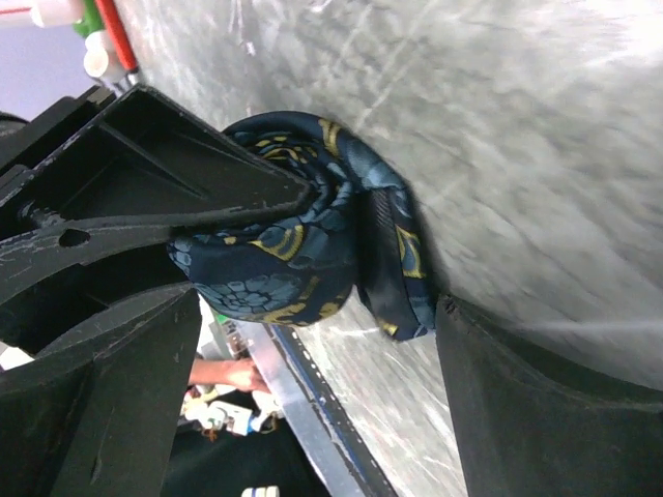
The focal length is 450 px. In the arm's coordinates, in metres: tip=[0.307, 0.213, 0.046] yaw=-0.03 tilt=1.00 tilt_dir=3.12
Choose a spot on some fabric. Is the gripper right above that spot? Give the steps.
Fabric: pixel (271, 271)
Where the gripper would land: (375, 271)
Error right in the picture ≈ -0.015 m
Error up in the picture ≈ 0.007 m
Picture right, in the arm's axes = (cos(yaw), sin(yaw)) = (cos(-0.03), sin(-0.03)) = (1.000, -0.030)
Picture up, in the arm's axes = (-sin(yaw), cos(yaw)) = (0.030, 1.000)
Move = error right × picture right + error up × picture up = -0.015 × (1.000, -0.030) + 0.007 × (0.030, 1.000) = (-0.015, 0.007) m
Goal = tip + move = (0.307, 0.213) + (-0.015, 0.007) = (0.292, 0.220) m
Distance to move = √((-0.015)² + 0.007²) = 0.017 m
Lined up (within 0.02 m)? 0.017 < 0.02, so yes
